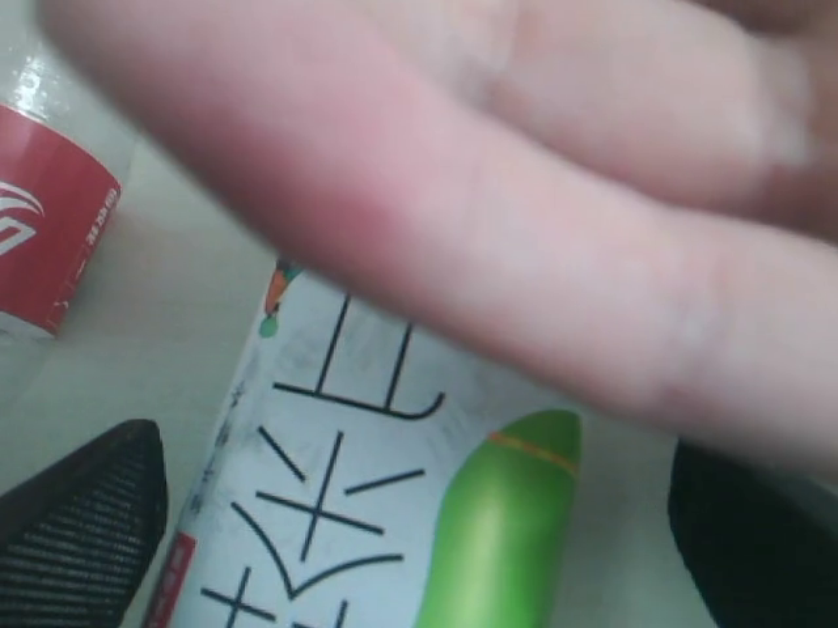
> For alignment with the bottle @ x=66, y=144, is a rightward move of the end effector required? (Y/N)
N.
> What translation, sideways and vertical only, points the jaws at the red label @ x=59, y=195 in inches? Count left and down as positive.
[+3.6, -1.5]
> how much further forward from the fingertips to the red label @ x=59, y=195
(Unit: inches)
2.5
> 4 inches forward along the gripper axis — would that still leave it short of the bottle @ x=66, y=144? (Y/N)
N.
> Robot, how far up or down in your own frame do you need to shift to line up with the bottle @ x=66, y=144 in inches? Count down as positive.
-2.0
